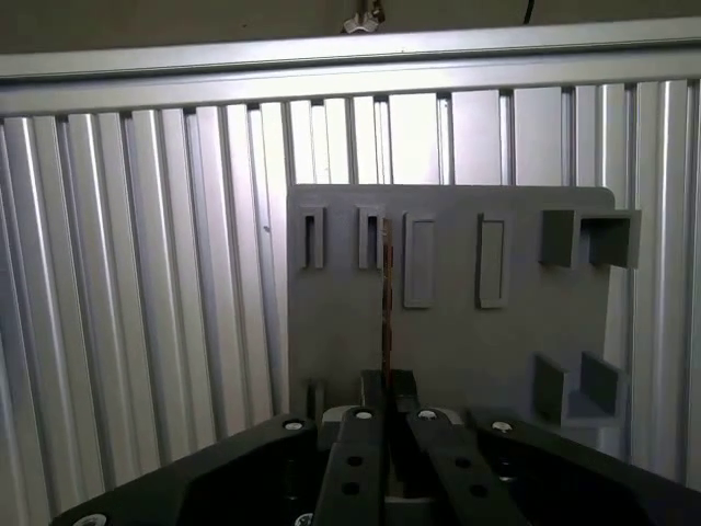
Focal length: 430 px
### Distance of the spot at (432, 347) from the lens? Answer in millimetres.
about 279mm

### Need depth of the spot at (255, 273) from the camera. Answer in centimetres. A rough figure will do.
about 28cm

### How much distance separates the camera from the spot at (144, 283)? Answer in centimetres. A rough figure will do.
about 28cm

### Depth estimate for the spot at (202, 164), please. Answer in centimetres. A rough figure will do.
about 27cm

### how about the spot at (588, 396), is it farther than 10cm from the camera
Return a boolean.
true

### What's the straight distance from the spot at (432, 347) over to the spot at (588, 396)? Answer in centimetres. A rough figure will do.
about 10cm

